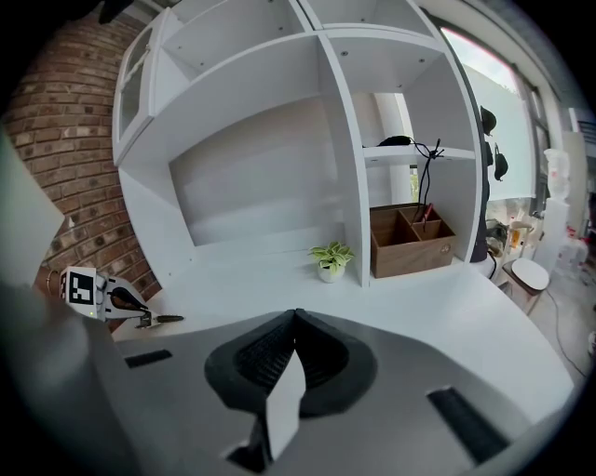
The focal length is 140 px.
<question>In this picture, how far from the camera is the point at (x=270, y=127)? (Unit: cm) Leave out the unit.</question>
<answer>44.7</answer>
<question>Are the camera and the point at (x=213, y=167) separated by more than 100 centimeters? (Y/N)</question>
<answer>N</answer>
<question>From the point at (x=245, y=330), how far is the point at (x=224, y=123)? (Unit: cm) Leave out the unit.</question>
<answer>59.1</answer>
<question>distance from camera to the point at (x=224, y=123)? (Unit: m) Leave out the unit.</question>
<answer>0.355</answer>
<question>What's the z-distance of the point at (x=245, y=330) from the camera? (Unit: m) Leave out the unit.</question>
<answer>0.219</answer>
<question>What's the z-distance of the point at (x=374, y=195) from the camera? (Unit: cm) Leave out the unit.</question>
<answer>49.0</answer>
